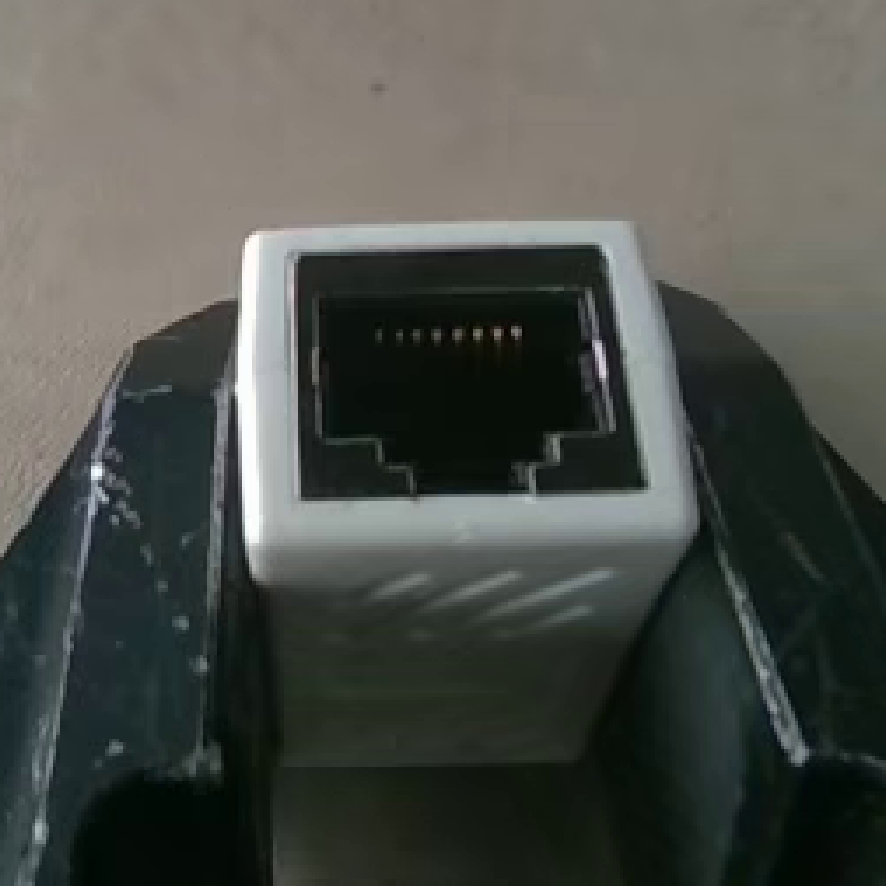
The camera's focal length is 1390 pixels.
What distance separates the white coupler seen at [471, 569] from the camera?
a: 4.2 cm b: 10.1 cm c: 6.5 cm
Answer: c
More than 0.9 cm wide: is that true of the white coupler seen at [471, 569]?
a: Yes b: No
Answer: a
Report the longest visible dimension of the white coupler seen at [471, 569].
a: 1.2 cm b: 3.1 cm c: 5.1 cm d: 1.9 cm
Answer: b
